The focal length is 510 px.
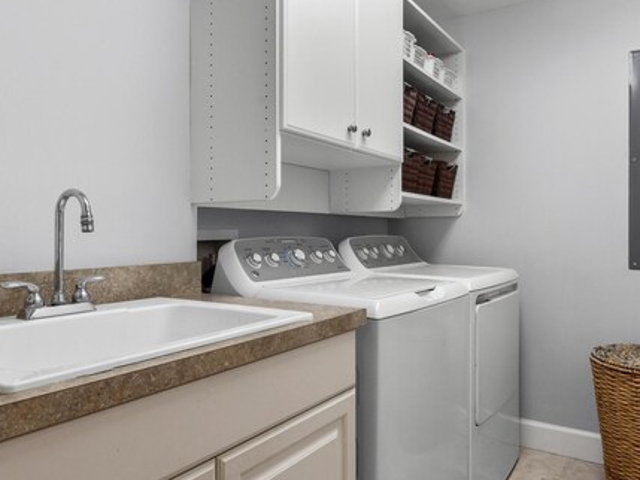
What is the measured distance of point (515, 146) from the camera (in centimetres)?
261

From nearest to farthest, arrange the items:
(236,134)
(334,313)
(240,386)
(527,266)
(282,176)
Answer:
(240,386) < (334,313) < (236,134) < (282,176) < (527,266)

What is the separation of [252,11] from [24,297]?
1.01 meters

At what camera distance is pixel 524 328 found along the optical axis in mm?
2591

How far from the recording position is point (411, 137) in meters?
2.42

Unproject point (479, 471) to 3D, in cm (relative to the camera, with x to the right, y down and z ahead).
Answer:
(62, 90, 196)

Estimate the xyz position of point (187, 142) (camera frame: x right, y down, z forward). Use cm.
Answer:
(-44, -33, 173)

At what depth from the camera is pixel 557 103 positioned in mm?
2480

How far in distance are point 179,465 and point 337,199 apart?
5.13ft

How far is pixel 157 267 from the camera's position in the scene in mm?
1596

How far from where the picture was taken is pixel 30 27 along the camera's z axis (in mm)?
1331

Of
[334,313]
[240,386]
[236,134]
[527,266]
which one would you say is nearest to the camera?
[240,386]

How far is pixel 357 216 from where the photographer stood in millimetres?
2723

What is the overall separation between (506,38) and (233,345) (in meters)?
2.39

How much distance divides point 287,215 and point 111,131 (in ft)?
2.84

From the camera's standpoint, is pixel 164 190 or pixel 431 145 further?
pixel 431 145

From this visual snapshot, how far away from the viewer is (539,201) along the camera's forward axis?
8.33 ft

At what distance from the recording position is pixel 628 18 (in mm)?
2286

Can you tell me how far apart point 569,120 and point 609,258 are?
713 mm

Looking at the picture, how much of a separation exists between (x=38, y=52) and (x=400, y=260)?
1.78 metres

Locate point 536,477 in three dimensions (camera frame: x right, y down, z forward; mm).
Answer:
(985, 1080, 2274)

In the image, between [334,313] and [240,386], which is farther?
[334,313]

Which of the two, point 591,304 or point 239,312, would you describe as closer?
point 239,312
